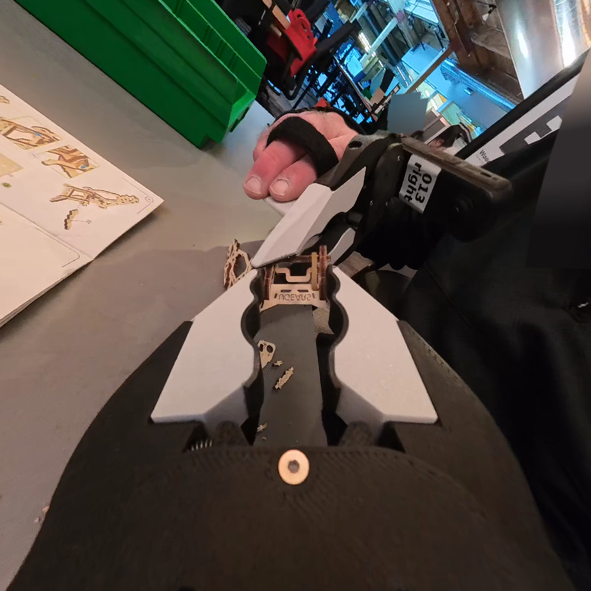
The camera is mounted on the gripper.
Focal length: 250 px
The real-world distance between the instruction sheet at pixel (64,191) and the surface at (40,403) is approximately 6 inches.
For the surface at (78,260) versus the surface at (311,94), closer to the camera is the surface at (78,260).
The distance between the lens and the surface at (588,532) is 7 inches.
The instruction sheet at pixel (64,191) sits 7 inches from the camera.
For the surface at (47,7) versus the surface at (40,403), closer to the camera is the surface at (40,403).
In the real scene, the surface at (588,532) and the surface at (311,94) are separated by 231 inches, point to point.
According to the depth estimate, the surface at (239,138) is 17 inches from the camera.
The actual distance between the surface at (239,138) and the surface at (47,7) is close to 10 inches.
